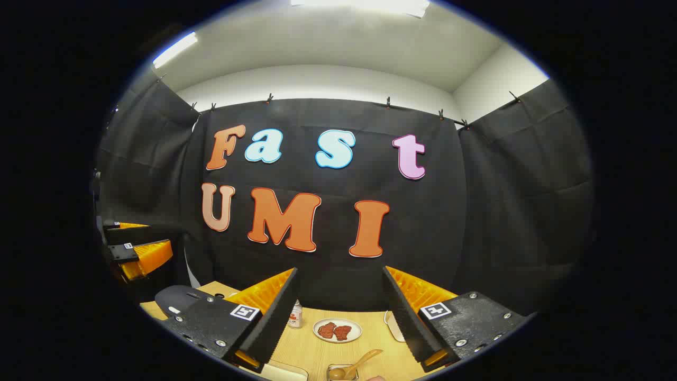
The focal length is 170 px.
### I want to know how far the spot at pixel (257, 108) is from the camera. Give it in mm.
The spot at pixel (257, 108) sits about 851 mm away.

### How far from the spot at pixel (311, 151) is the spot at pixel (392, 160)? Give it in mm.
It's about 403 mm.

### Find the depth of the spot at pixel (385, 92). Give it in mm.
1469 mm, roughly.

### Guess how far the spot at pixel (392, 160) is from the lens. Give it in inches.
It's 31.8 in away.

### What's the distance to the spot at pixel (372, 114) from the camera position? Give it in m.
Approximately 0.854 m.

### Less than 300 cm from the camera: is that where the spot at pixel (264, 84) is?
yes

